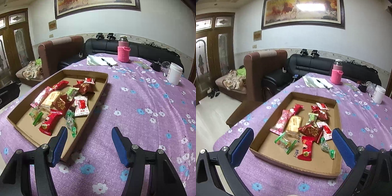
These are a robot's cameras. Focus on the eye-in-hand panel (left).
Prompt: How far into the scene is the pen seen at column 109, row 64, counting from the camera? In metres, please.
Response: 0.515 metres

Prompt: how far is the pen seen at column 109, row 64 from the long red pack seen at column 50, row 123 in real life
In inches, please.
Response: 17.9 inches

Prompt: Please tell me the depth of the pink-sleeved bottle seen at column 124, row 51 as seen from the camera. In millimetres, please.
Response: 523 millimetres

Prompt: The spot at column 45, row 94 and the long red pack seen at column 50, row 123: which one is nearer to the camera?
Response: The long red pack seen at column 50, row 123

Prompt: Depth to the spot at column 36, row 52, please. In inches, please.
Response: 95.4 inches

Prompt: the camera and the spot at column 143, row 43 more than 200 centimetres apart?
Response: No

